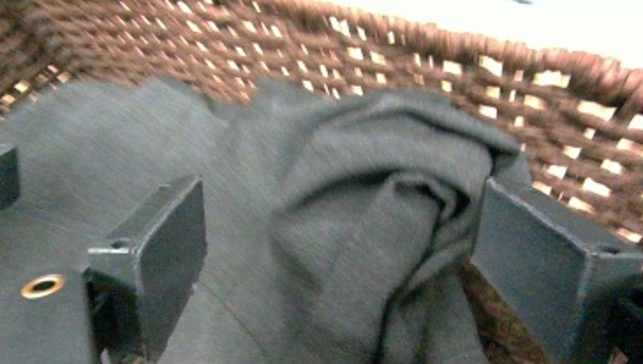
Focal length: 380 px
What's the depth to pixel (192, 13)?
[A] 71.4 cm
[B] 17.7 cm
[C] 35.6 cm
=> B
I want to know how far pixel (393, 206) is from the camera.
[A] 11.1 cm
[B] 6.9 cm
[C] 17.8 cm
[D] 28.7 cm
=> A
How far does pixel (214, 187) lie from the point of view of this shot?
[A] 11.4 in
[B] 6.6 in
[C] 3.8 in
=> B
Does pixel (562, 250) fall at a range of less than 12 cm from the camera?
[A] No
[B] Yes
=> B
